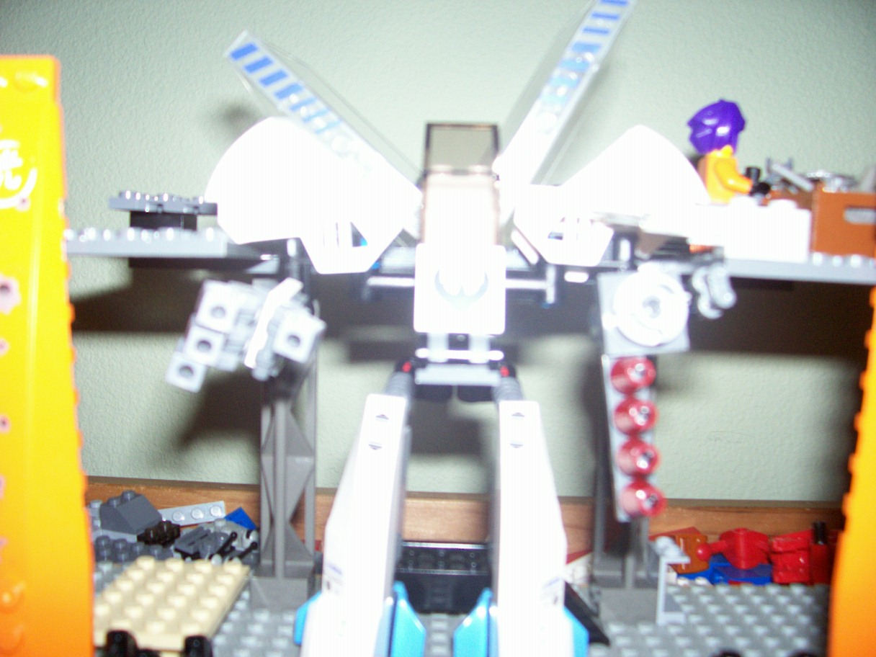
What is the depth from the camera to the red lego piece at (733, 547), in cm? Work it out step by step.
Opposite edges: (698, 545), (768, 562)
Physical size across the view ≈ 2.4 cm
Size in pixels = sqrt((768 - 698)^2 + (562 - 545)^2) = 72 px
Focal length ≈ 860 px
Distance from the camera = focal length * physical size / size in pixels = 860 * 2.4 / 72 = 28.7 cm
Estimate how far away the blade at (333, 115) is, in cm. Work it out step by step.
Opposite edges: (225, 50), (419, 169)
Physical size across the view ≈ 5.2 cm
Size in pixels = sqrt((419 - 225)^2 + (169 - 50)^2) = 228 px
Distance from the camera = focal length * physical size / size in pixels = 860 * 5.2 / 228 = 19.6 cm
